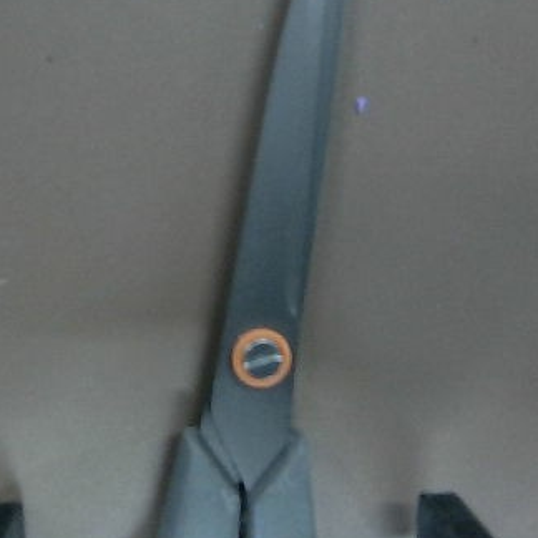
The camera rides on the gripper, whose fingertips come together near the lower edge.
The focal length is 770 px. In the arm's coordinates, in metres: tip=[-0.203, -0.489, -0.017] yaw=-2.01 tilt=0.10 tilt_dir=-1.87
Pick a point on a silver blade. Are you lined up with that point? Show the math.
Silver blade: pixel (248, 417)
Where the gripper would land: (218, 523)
Gap right in the picture ≈ 0.003 m
Gap up in the picture ≈ 0.029 m
Picture right, in the arm's axes = (cos(yaw), sin(yaw)) = (cos(-2.01), sin(-2.01)) = (-0.425, -0.905)
Picture up, in the arm's axes = (-sin(yaw), cos(yaw)) = (0.905, -0.425)
Move = gap right · picture right + gap up · picture up = 0.003 · (-0.425, -0.905) + 0.029 · (0.905, -0.425) = (0.025, -0.015) m
Target = tip + move = (-0.203, -0.489) + (0.025, -0.015) = (-0.178, -0.504) m
Distance to move = √(0.025² + (-0.015)²) = 0.029 m
Lined up (within 0.02 m)? 0.029 ≥ 0.02, so no
